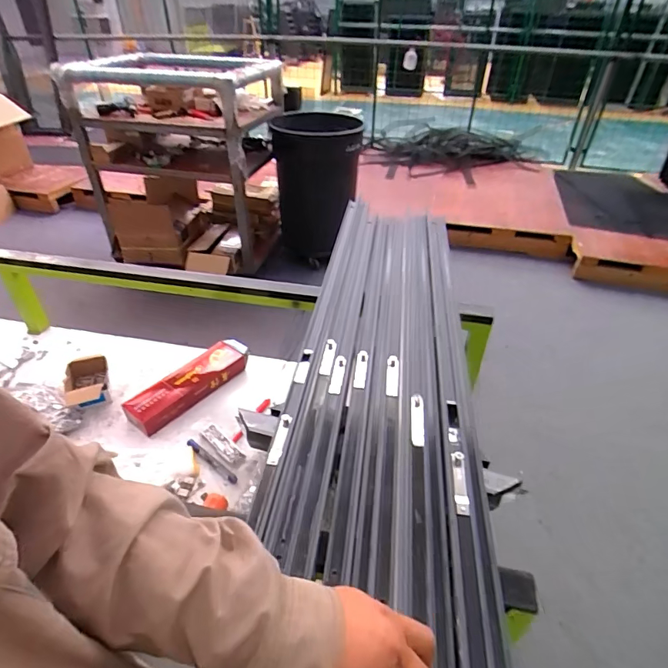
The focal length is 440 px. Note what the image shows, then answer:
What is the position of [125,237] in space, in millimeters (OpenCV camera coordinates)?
(-1190, -552, 2491)

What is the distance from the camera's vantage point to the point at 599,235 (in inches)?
98.59

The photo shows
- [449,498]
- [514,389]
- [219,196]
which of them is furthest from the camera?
[219,196]

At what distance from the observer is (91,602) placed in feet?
0.915

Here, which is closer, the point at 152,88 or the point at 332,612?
the point at 332,612

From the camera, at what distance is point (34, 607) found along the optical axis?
23.7cm

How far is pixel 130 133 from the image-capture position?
7.241 ft

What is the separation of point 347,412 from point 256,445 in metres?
0.262

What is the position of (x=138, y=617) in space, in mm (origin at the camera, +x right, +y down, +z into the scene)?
(-128, 186, 285)

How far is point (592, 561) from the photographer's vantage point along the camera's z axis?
1.258 meters

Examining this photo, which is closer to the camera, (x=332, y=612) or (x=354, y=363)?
(x=332, y=612)

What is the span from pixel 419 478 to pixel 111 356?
927mm

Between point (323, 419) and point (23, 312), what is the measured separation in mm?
1030

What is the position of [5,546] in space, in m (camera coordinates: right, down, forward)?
(-0.162, 0.105, 0.215)

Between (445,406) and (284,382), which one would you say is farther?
(284,382)

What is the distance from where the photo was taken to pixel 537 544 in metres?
1.296

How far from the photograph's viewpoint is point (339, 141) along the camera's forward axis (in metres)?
2.218

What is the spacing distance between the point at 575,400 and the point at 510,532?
0.807m

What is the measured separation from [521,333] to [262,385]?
1.544m

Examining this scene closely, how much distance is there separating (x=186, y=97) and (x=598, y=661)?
258.7 cm

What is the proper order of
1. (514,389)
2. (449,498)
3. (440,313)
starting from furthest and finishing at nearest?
1. (514,389)
2. (440,313)
3. (449,498)

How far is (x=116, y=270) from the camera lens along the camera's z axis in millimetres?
1033

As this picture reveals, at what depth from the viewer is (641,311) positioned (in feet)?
7.022
